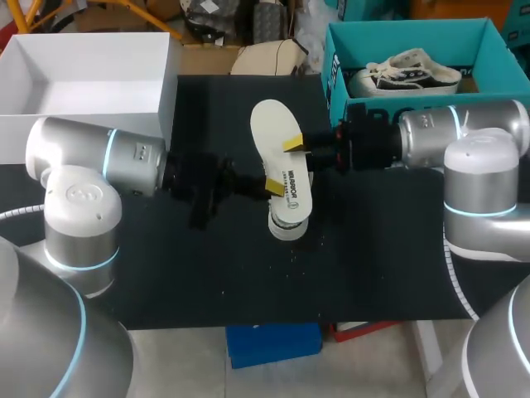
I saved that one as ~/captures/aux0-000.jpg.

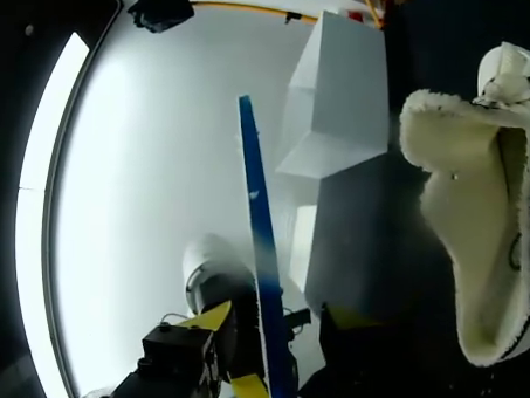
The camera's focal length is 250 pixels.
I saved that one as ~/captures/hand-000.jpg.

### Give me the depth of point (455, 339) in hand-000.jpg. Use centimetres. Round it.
16

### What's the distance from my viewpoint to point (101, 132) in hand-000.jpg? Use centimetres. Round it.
156

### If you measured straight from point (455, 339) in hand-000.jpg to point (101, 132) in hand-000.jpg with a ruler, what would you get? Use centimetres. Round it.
213

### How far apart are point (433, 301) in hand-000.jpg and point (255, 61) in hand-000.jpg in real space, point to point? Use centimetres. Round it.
188

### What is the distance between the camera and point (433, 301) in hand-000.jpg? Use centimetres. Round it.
22

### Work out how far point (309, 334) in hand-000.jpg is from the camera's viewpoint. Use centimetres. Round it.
159

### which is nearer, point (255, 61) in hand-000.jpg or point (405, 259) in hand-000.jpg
point (405, 259) in hand-000.jpg

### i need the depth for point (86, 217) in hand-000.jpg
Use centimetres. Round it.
151

